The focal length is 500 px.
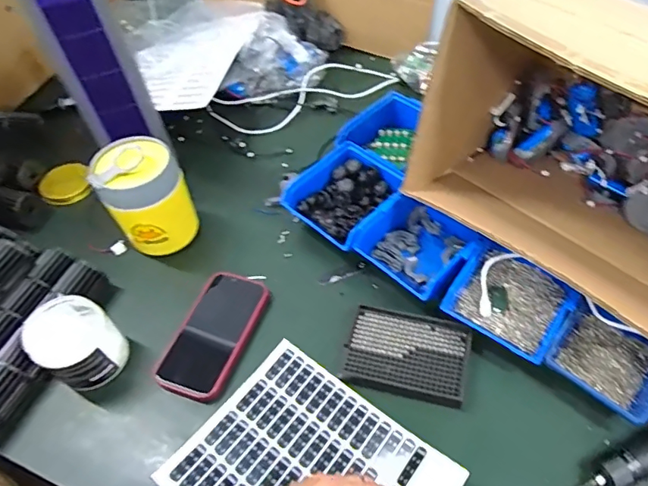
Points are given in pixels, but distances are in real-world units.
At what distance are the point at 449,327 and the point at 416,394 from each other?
0.086m

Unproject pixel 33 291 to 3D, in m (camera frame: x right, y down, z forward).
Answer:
(-0.340, 0.058, 0.623)

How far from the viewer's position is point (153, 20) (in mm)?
967

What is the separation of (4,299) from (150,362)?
0.182 m

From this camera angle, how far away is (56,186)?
79.4 centimetres

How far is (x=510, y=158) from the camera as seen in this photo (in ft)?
2.157

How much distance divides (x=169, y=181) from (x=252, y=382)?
0.254 meters

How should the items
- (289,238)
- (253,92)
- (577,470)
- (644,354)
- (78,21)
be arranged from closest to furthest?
(577,470) → (644,354) → (78,21) → (289,238) → (253,92)

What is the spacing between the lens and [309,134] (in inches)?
32.21

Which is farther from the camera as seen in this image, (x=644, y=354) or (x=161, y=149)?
(x=161, y=149)

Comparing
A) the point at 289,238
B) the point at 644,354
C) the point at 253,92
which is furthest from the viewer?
the point at 253,92

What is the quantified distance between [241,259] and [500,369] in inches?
13.81

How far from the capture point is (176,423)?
540mm

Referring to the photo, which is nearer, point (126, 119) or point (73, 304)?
point (73, 304)

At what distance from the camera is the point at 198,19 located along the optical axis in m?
0.972

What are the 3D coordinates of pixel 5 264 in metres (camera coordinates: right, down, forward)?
(-0.361, 0.025, 0.606)

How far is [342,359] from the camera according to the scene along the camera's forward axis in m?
0.548

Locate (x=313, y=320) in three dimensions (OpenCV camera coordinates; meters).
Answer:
(-0.010, 0.091, 0.589)

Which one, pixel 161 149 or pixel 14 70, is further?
pixel 14 70

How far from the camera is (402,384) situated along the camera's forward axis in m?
0.532

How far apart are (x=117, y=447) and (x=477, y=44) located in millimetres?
557

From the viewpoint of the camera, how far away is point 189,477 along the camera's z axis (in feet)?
1.654

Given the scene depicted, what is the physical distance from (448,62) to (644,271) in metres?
0.321
